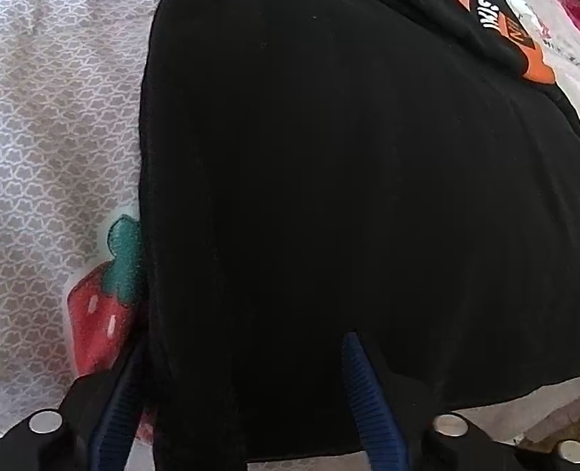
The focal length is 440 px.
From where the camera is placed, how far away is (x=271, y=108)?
13.3cm

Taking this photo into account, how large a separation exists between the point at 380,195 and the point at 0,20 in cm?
14.0

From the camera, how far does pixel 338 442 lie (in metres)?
0.133

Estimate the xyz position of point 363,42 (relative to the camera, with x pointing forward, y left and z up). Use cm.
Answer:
(18.6, -3.5, 8.7)

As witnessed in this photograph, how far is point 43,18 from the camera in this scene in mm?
117

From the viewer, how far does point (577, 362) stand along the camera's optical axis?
0.228 meters

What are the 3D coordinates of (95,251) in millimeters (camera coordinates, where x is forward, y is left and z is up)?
(108, 51, -4)

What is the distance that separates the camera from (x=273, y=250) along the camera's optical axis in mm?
124

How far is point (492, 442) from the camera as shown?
71mm

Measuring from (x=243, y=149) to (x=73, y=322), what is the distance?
0.068m

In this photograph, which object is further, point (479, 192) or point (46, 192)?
point (479, 192)

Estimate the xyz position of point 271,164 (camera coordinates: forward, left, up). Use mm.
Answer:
(128, 5, 21)

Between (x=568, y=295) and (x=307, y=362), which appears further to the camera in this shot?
(x=568, y=295)

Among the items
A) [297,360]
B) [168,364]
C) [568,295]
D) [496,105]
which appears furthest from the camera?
[496,105]

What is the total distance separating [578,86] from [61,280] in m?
0.667

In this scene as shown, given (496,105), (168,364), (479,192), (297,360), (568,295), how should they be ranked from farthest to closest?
(496,105) → (568,295) → (479,192) → (297,360) → (168,364)

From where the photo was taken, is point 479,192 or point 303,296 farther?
point 479,192

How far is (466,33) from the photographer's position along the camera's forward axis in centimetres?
29.1

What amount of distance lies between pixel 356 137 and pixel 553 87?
345 millimetres

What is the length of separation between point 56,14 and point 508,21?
16.39 inches

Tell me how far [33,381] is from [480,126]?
231 millimetres

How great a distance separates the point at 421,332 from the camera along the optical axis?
150 millimetres

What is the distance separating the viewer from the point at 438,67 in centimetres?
22.7
